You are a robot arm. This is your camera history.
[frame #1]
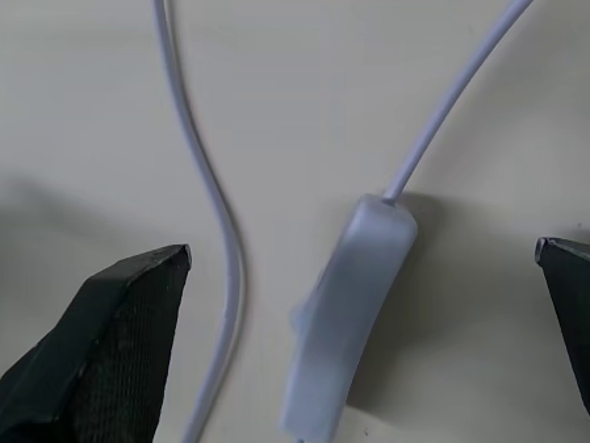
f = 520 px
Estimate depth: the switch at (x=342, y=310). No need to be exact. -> Approx. 111 millimetres.
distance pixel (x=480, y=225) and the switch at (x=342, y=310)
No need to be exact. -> Approx. 35 millimetres.
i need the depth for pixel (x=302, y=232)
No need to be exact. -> Approx. 142 millimetres.
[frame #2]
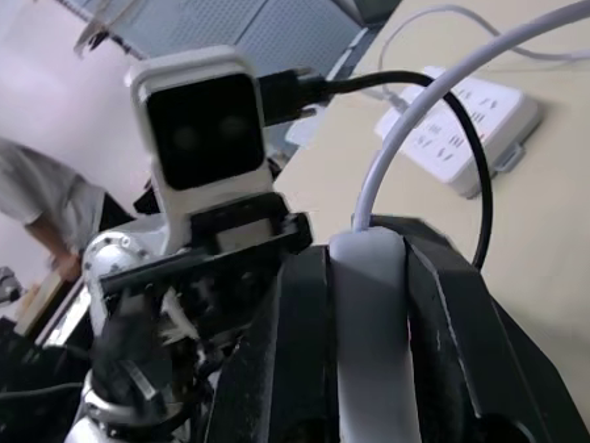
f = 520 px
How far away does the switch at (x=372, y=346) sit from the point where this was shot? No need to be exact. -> Approx. 90 millimetres.
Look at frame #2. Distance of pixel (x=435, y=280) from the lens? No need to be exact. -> Approx. 75 millimetres.
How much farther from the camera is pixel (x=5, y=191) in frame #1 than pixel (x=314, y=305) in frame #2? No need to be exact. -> 170 millimetres.
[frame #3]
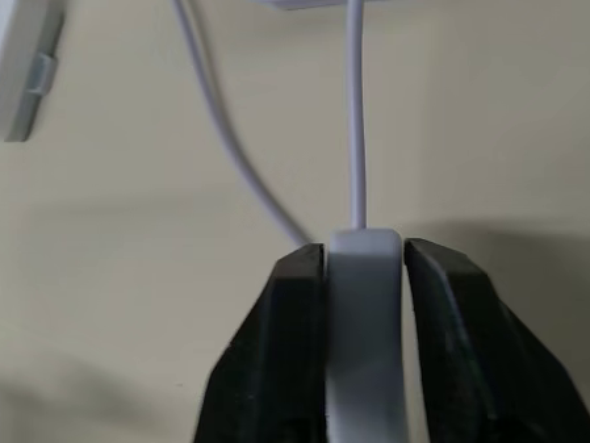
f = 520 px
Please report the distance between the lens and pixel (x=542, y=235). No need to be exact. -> Approx. 106 millimetres.
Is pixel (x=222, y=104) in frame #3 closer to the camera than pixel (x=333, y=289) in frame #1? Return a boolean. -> False
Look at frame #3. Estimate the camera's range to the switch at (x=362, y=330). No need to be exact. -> Approx. 87 millimetres.
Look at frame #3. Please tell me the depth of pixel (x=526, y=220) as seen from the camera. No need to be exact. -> Approx. 109 millimetres.
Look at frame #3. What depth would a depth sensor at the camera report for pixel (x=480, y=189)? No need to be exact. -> Approx. 115 millimetres.
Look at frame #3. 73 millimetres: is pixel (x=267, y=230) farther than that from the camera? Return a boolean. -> True
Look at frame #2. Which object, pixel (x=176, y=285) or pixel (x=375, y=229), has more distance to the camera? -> Pixel (x=176, y=285).
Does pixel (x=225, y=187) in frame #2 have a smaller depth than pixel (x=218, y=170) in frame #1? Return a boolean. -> False
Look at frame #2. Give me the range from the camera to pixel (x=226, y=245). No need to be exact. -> Approx. 183 millimetres.
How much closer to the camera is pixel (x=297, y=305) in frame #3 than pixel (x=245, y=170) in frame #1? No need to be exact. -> 84 millimetres.
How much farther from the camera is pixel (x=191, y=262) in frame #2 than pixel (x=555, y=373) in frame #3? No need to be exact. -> 112 millimetres.
